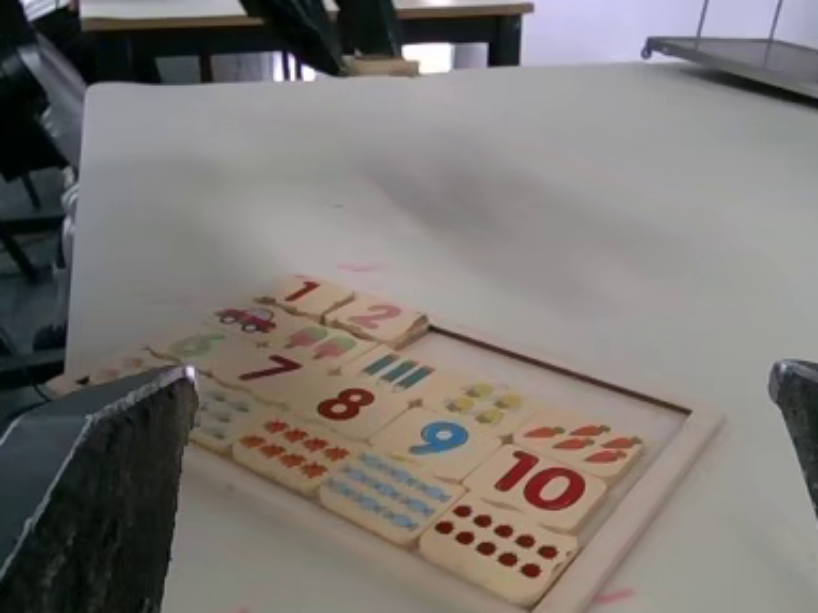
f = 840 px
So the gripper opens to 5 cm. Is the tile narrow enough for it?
yes
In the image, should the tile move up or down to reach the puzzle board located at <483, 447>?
up
